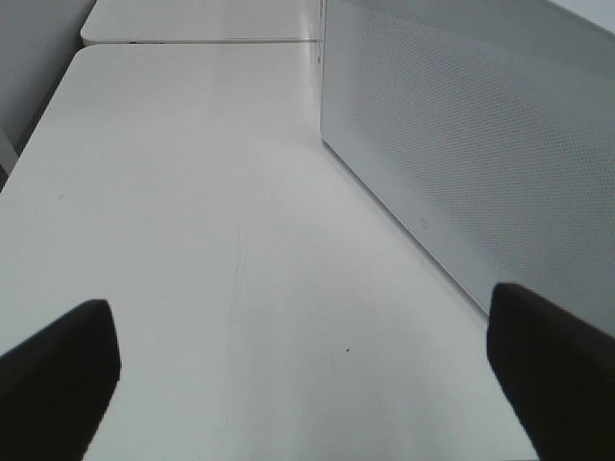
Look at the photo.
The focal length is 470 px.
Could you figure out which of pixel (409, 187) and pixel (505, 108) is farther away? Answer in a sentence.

Looking at pixel (409, 187) and pixel (505, 108), the one further back is pixel (409, 187).

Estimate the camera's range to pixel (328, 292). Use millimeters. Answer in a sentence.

The distance from the camera to pixel (328, 292) is 418mm.

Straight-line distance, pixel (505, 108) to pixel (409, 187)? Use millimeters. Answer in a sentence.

Measured point to point, pixel (505, 108) and pixel (409, 187) are 138mm apart.

